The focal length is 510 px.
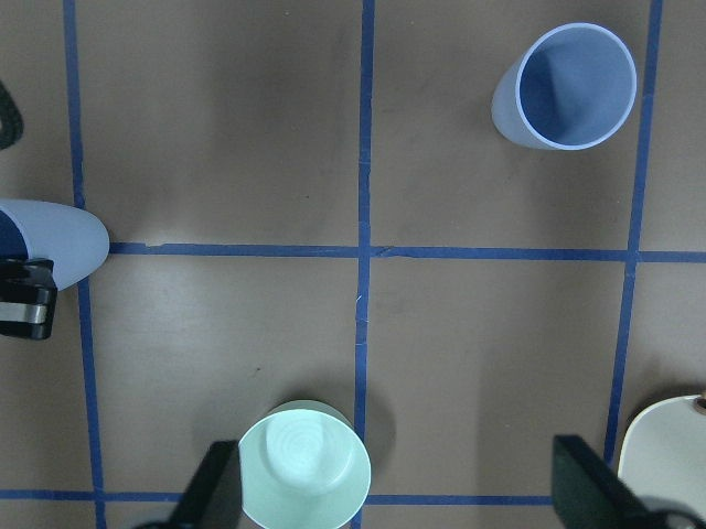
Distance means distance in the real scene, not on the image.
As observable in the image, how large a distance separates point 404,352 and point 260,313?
133 millimetres

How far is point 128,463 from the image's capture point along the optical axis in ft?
1.563

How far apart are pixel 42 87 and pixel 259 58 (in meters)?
0.182

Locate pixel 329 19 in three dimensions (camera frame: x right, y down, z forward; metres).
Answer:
(-0.025, -0.197, 0.414)

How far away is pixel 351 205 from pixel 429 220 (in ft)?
0.227

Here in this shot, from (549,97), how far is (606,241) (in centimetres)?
13.5

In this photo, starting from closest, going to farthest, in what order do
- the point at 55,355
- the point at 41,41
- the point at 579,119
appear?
the point at 579,119, the point at 41,41, the point at 55,355

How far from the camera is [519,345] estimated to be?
1.517 feet

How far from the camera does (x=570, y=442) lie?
13.8 centimetres

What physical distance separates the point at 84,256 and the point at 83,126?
4.61 inches

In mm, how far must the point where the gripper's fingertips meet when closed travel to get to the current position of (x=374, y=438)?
333

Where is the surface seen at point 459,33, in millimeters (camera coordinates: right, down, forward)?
(82, -187, 417)

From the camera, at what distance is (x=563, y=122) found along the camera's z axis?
1.347 feet

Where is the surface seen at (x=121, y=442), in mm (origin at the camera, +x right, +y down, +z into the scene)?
(-221, 169, 473)

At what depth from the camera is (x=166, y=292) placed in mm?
450

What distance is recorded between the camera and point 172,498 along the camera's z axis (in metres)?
0.483

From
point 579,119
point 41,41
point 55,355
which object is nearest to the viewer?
point 579,119

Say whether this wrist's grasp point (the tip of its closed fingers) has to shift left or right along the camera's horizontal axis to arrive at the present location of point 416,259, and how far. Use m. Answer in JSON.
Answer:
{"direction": "right", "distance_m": 0.039}

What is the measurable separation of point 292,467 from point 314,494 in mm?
32

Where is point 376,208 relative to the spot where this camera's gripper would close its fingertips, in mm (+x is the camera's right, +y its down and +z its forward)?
(4, -105, 280)

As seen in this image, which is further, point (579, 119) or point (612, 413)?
point (612, 413)

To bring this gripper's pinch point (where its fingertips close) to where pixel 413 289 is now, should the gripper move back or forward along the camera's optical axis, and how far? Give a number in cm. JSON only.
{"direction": "forward", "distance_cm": 29.3}

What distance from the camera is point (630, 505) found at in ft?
0.363

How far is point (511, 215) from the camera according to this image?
443 millimetres

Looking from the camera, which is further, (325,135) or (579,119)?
(325,135)

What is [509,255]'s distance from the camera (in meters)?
0.448

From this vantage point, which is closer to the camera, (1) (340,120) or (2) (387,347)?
(1) (340,120)
